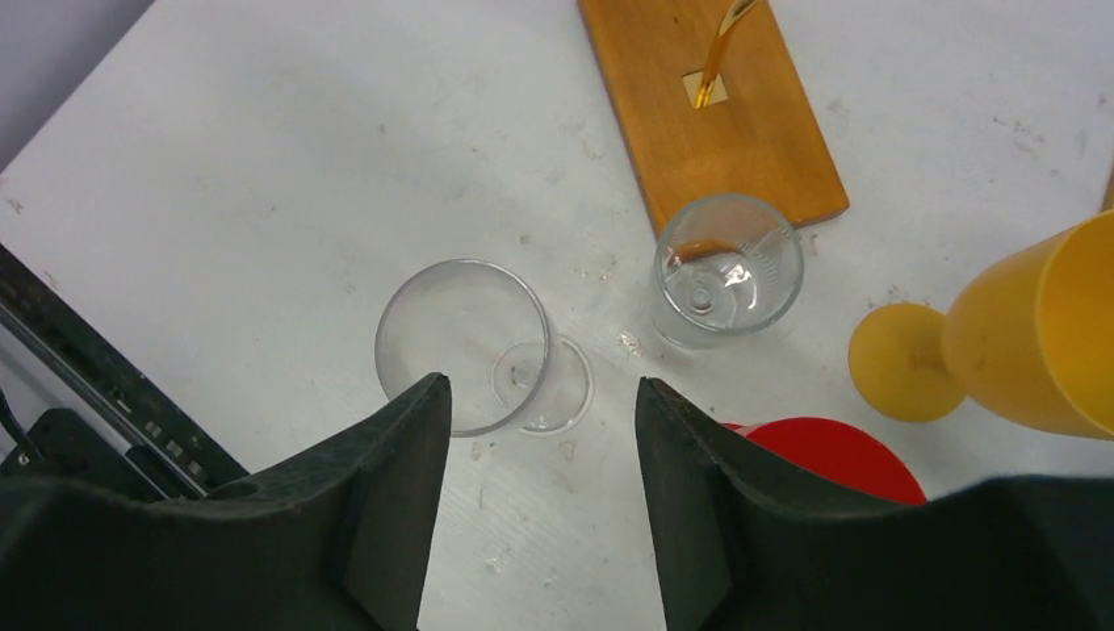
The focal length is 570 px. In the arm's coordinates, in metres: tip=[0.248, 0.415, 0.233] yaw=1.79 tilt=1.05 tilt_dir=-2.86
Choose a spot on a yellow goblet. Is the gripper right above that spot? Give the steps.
Yellow goblet: at (1014, 351)
Going straight down, the gripper lands at: (582, 404)
Offset right in the image ≈ 0.169 m
Offset up in the image ≈ 0.016 m
Image right, in the arm's axes = (cos(yaw), sin(yaw)) = (cos(1.79), sin(1.79)) = (-0.217, 0.976)
Image up, in the arm's axes = (-sin(yaw), cos(yaw)) = (-0.976, -0.217)
Move = offset right × image right + offset up × image up = 0.169 × (-0.217, 0.976) + 0.016 × (-0.976, -0.217) = (-0.052, 0.161) m
Target = tip + move = (0.248, 0.415) + (-0.052, 0.161) = (0.196, 0.576) m
Length of the move = √((-0.052)² + 0.161²) = 0.169 m
Lined up (within 0.02 m)? 0.169 ≥ 0.02, so no
